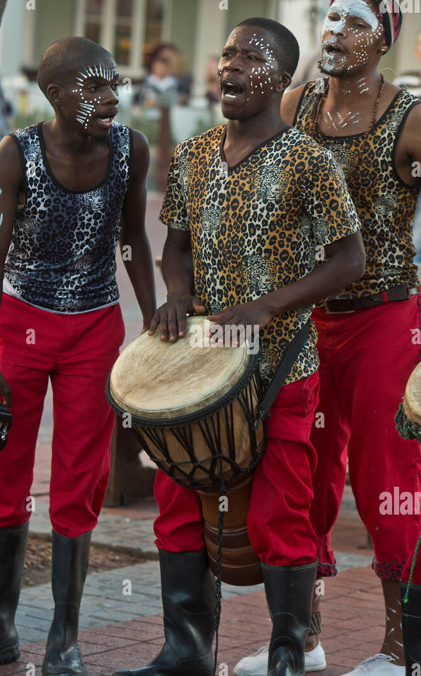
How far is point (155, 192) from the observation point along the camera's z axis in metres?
42.1

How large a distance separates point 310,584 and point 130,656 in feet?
4.07

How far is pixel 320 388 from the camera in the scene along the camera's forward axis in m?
8.83

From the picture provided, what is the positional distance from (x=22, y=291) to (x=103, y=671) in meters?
1.30

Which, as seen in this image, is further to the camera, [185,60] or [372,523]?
[185,60]

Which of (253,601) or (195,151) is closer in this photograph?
(195,151)

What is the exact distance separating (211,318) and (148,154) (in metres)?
1.16

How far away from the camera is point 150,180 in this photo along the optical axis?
136 feet

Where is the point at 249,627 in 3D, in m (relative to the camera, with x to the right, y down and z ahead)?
(0.15, 1.09, 9.99)

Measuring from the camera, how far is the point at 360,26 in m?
8.56

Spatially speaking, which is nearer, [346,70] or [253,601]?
[346,70]

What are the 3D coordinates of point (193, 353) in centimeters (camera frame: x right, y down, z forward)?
(-5, 5, 795)

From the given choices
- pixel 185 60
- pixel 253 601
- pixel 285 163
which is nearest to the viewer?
pixel 285 163

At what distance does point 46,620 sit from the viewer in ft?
32.7

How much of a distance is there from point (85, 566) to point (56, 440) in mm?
446

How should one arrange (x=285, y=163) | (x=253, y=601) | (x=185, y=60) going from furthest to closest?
(x=185, y=60)
(x=253, y=601)
(x=285, y=163)

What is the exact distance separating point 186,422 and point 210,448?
0.19 m

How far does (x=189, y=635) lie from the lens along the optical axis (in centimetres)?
856

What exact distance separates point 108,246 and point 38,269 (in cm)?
34

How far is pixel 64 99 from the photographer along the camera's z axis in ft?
27.6

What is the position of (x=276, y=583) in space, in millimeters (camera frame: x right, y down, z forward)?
(201, 744, 8046)

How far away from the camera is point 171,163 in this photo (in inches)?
335

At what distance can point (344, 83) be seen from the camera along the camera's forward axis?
28.4ft
